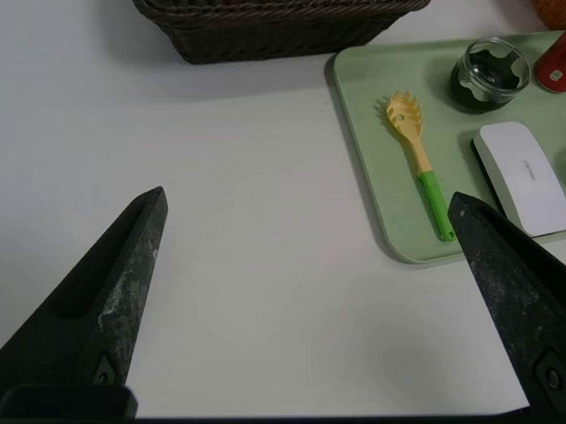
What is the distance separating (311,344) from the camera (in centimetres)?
33.6

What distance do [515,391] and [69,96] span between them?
0.52 meters

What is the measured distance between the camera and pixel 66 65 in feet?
1.34

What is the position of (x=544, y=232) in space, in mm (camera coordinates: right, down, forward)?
(257, 21, 373)

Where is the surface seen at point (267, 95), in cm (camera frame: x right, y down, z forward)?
(-1.7, -13.0, 42.5)

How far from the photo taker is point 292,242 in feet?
1.21

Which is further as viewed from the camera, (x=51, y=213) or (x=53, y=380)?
(x=51, y=213)

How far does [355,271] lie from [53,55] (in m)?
0.40

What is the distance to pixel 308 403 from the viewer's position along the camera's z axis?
31.8 centimetres

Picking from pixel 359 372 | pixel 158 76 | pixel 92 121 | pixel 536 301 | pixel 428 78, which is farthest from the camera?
pixel 428 78

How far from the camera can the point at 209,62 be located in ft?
1.40

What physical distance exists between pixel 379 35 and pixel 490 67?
13.7cm

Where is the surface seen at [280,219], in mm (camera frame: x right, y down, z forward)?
(-2, 7, 374)

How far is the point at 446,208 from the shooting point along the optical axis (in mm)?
386

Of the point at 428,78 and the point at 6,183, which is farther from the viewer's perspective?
the point at 428,78

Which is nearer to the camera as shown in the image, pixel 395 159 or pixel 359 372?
pixel 359 372

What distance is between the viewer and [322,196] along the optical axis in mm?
388

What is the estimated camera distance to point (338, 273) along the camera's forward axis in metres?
0.36

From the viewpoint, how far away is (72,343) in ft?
0.22

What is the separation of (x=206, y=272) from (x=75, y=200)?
143mm

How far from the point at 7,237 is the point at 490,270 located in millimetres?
385

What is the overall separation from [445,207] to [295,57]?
241mm

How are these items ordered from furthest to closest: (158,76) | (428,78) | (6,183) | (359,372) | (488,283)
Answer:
(428,78), (158,76), (6,183), (359,372), (488,283)
